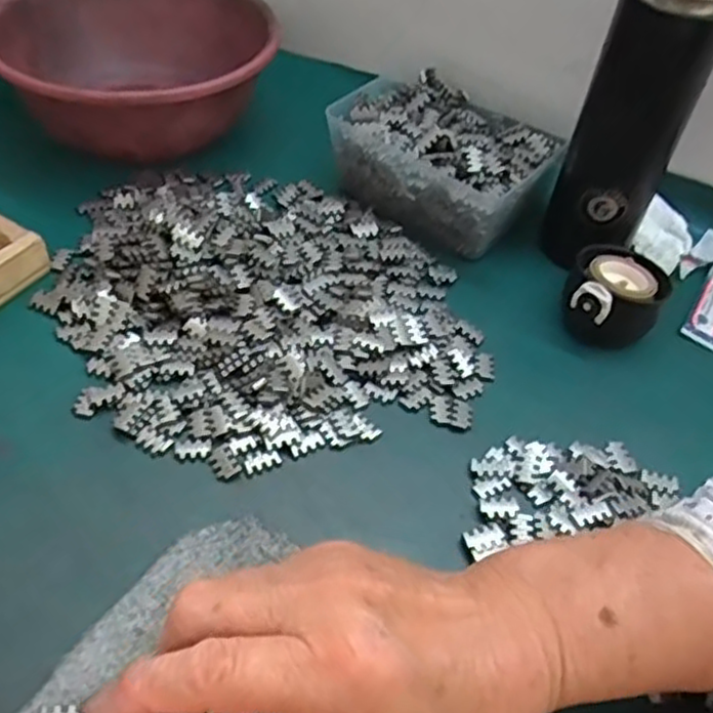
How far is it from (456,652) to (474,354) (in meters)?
0.257

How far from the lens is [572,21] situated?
21.37 inches

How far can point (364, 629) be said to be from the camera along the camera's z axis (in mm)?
231

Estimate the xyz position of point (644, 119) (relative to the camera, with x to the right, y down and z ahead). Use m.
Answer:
(0.182, -0.150, 0.476)

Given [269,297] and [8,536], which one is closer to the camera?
[8,536]

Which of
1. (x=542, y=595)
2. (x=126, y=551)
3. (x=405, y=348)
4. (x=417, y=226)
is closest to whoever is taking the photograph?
(x=542, y=595)

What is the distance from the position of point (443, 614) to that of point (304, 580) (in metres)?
0.049

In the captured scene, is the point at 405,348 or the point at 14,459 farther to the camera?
the point at 405,348

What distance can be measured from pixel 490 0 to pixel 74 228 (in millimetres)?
356

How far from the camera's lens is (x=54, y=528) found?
379 millimetres

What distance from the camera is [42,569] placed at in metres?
0.364

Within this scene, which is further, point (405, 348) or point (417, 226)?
point (417, 226)

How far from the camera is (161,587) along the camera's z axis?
354mm

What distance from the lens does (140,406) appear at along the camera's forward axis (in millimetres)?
429

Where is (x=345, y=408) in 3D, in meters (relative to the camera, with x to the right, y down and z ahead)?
(-0.006, 0.030, 0.441)

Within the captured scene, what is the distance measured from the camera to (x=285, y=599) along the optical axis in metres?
0.243

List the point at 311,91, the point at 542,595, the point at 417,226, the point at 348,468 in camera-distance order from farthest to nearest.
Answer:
the point at 311,91, the point at 417,226, the point at 348,468, the point at 542,595

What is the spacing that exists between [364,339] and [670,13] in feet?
0.811

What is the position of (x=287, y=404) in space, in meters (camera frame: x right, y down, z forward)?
(-0.040, 0.027, 0.432)

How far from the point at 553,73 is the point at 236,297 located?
1.003 ft

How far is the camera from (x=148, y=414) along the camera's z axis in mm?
426

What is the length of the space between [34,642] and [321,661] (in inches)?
7.01

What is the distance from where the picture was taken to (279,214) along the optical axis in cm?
53.9
